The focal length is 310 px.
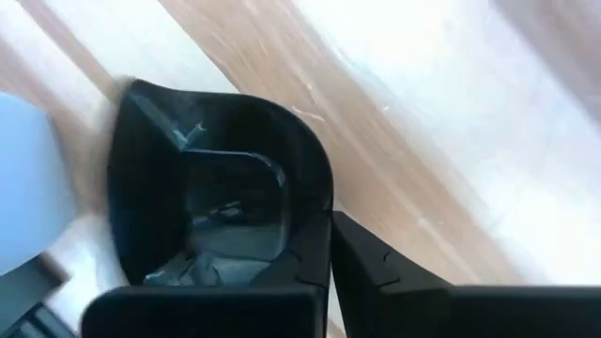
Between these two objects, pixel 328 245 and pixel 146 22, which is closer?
pixel 328 245

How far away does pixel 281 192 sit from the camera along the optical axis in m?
0.114

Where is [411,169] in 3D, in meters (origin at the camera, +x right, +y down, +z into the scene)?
(0.043, 0.000, 0.118)

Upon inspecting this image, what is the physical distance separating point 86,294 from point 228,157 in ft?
0.371

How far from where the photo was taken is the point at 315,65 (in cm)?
11.7

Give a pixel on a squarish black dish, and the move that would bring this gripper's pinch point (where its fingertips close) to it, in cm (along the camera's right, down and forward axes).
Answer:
(221, 188), offset (-4.1, -1.2, 0.7)

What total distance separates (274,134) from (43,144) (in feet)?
0.353

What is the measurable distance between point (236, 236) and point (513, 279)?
110 mm

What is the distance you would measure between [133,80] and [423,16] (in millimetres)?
119

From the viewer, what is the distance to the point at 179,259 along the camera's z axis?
122mm

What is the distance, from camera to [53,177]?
0.136 metres

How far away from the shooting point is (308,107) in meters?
0.120

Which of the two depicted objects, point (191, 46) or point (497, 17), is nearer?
point (497, 17)

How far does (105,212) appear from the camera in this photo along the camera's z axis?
0.145 meters

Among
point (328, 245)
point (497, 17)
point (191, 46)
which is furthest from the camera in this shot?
point (191, 46)

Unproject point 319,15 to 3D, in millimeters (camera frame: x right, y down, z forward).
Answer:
(7, -58, 114)

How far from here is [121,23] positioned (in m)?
0.128

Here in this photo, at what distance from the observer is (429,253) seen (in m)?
0.123
